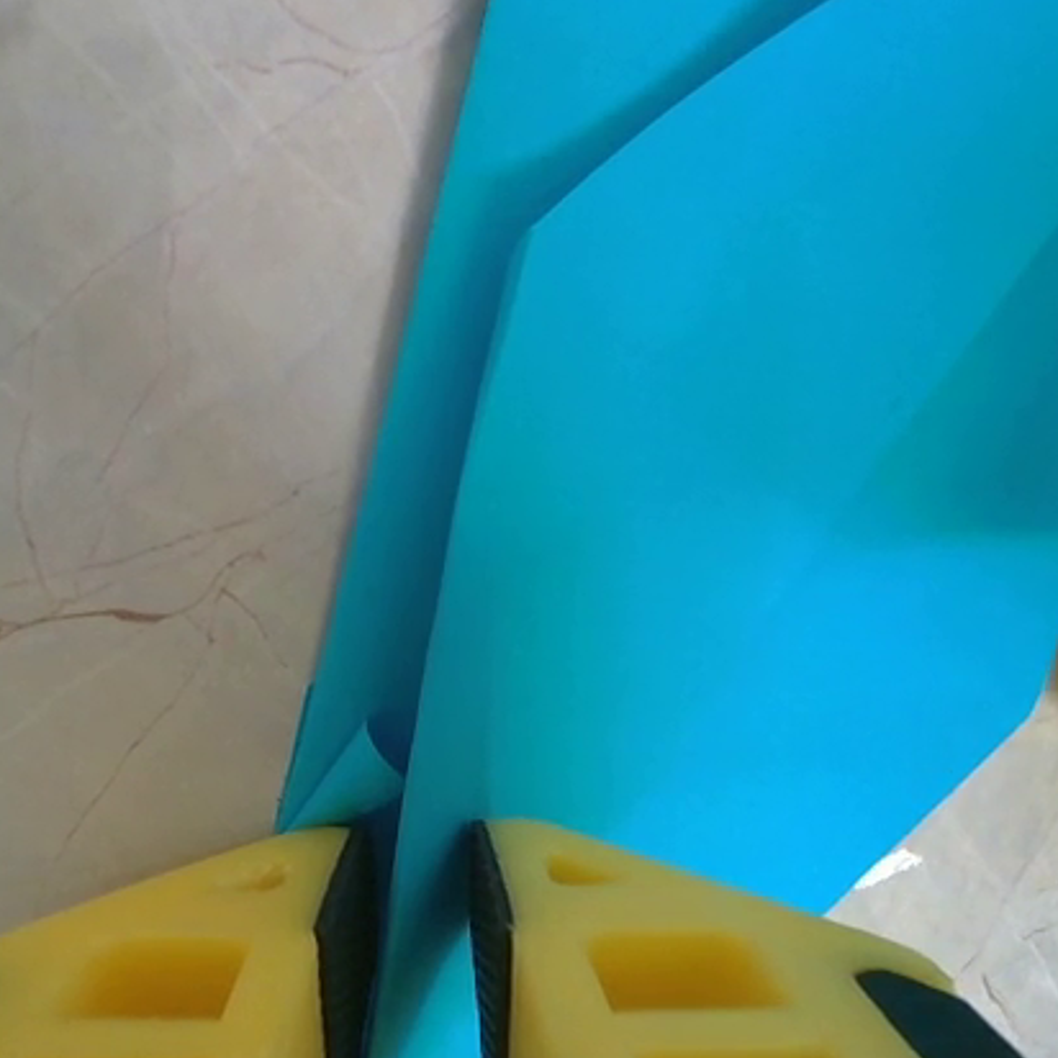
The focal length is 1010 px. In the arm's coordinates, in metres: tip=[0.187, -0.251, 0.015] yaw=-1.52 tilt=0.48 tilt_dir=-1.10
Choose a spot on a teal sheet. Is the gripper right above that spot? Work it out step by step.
Teal sheet: at (838, 273)
Spot straight below the gripper: (411, 868)
Offset right in the image ≈ 0.044 m
Offset up in the image ≈ 0.053 m
Image right, in the arm's axes = (cos(yaw), sin(yaw)) = (cos(-1.52), sin(-1.52)) = (0.051, -0.999)
Image up, in the arm's axes = (-sin(yaw), cos(yaw)) = (0.999, 0.051)
Move = offset right × image right + offset up × image up = 0.044 × (0.051, -0.999) + 0.053 × (0.999, 0.051) = (0.055, -0.041) m
Goal = tip + move = (0.187, -0.251) + (0.055, -0.041) = (0.242, -0.292) m
Distance to move = √(0.055² + (-0.041)²) = 0.069 m
Lined up (within 0.02 m)? 0.069 ≥ 0.02, so no
